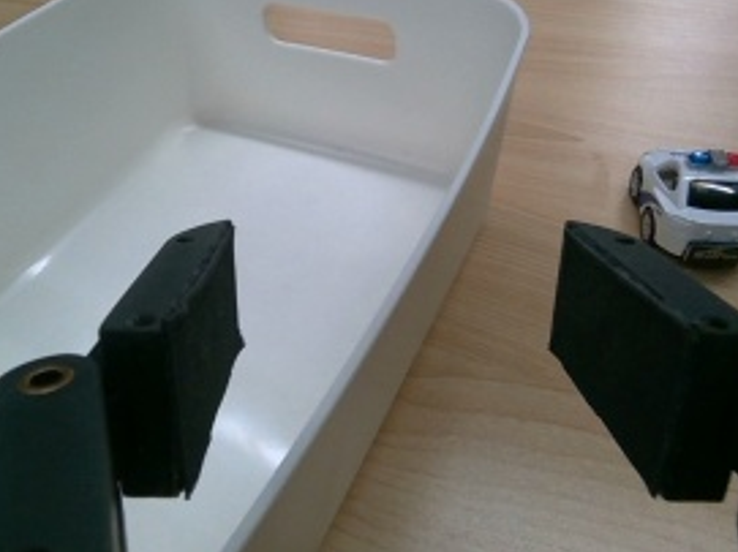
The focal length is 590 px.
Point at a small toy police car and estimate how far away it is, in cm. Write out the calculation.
Location: (703, 216)
Edge pixels: (699, 150), (699, 262)
Size in pixels = 262 − 150 = 112 px
Real size ≈ 4.4 cm
Depth = focal length × real size ÷ size in pixels = 590 × 4.4 ÷ 112 = 23.2 cm
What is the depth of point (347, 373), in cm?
12.0
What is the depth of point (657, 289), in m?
0.077
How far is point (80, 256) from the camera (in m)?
0.282
